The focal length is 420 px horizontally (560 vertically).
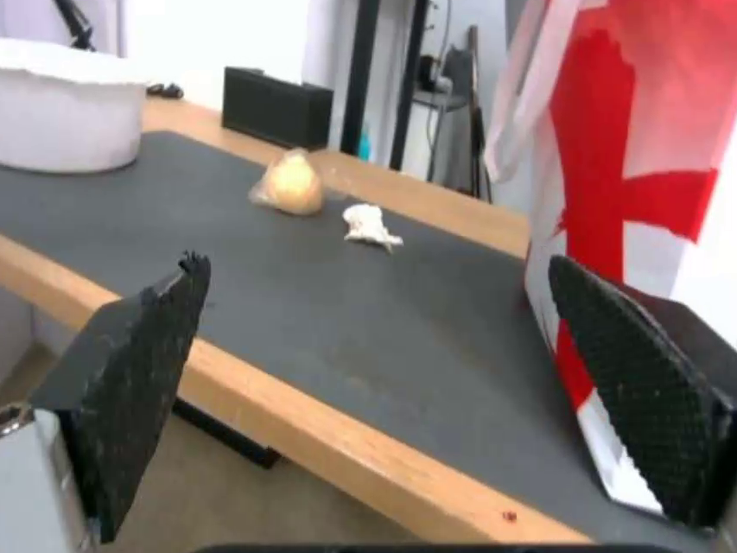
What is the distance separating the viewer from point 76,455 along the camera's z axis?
0.073 m

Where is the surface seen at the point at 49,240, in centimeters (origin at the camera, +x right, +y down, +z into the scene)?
(-30.7, -2.6, 38.7)

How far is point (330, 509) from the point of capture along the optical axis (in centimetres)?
122.0

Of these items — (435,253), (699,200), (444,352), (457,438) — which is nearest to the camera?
(699,200)

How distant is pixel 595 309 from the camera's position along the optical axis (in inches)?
4.22

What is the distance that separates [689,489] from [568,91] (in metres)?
0.282

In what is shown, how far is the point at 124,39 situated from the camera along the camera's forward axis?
1.063m

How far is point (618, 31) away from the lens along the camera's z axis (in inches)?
10.46

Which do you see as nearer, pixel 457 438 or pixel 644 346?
pixel 644 346

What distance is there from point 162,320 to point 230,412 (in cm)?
22.3

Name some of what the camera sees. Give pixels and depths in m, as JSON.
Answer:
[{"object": "bun", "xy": [289, 183], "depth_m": 0.549}, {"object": "tissue", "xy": [371, 225], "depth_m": 0.557}]

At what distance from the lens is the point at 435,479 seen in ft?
0.904

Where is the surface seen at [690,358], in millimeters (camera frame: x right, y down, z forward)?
(62, 12, 82)

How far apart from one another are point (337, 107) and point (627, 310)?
1138 mm

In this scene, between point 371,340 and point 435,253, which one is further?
point 435,253

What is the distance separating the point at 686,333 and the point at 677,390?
11 millimetres

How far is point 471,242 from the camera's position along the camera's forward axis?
0.639m

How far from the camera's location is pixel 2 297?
123.6cm
